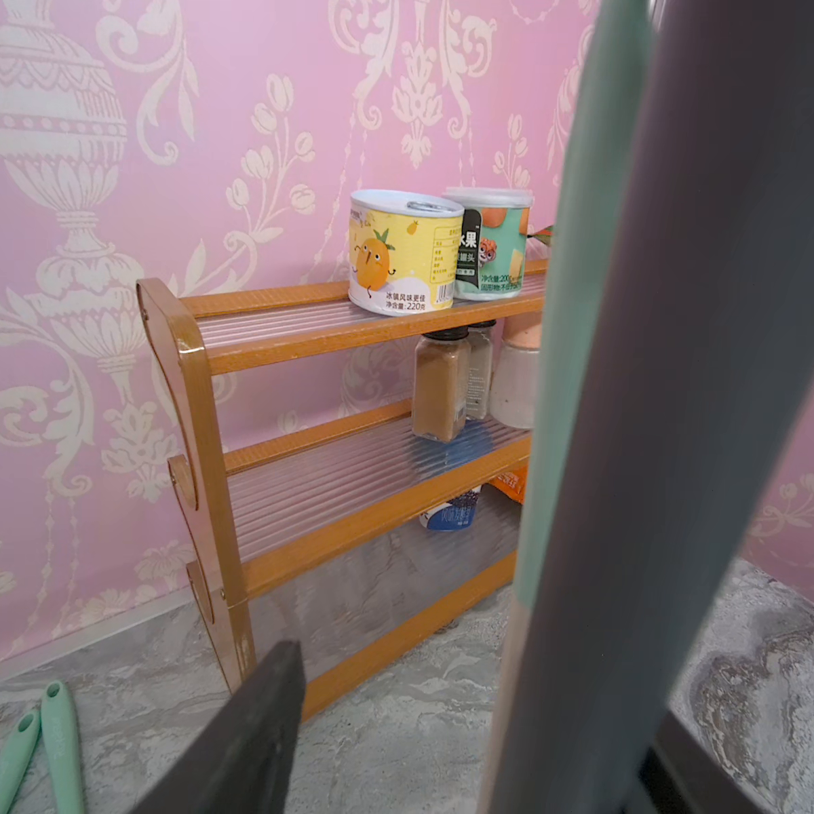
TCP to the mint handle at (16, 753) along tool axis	11.8 cm
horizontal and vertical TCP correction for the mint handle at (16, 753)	30.0 cm left, 26.4 cm down
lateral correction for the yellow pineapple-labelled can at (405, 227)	left
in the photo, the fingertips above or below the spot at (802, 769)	above
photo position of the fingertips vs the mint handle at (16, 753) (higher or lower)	higher
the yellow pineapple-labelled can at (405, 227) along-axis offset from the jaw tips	22.5 cm
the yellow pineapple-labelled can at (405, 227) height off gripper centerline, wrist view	5.1 cm up
